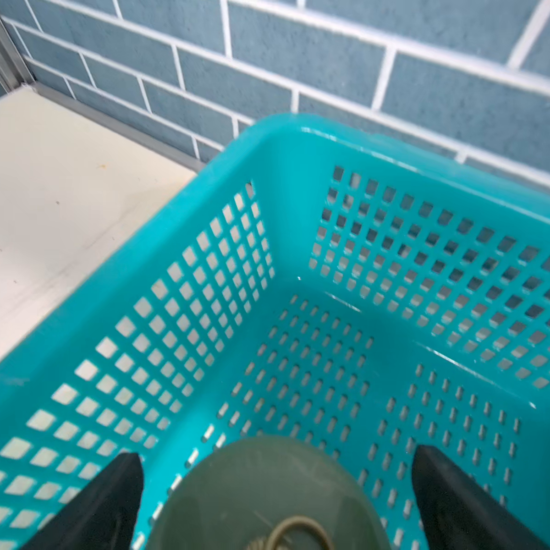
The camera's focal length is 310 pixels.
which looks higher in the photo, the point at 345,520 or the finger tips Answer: the finger tips
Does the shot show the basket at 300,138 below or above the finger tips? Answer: above
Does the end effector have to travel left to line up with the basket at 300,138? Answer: no
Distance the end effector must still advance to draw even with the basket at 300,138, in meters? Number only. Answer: 0.133
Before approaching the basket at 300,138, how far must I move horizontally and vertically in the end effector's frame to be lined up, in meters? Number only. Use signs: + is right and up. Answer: 0.018, 0.078
